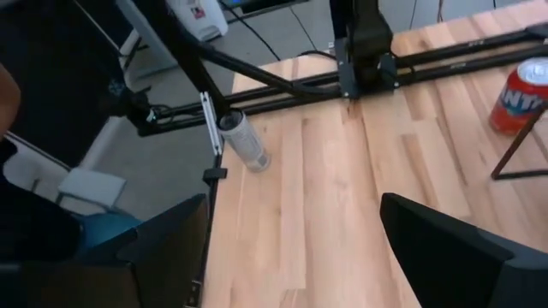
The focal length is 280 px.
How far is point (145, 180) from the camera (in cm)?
185.9
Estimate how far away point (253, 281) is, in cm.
49.4
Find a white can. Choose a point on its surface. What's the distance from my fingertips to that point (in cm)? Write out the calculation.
Where the fingertips would meet: at (298, 203), depth ≈ 10.9 cm
White can: at (236, 131), depth ≈ 49.9 cm
Ahead = object depth - fingertip depth = 49.9 - 10.9 = 39.0 cm
Right of the fingertips ≈ -7.3 cm
Down from the fingertips ≈ -6.3 cm
Distance = sqrt(ahead^2 + right^2 + down^2) = sqrt(39.0^2 + (-7.3)^2 + (-6.3)^2) = 40.2 cm
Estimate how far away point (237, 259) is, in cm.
52.4
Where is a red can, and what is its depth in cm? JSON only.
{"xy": [524, 94], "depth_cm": 40.7}
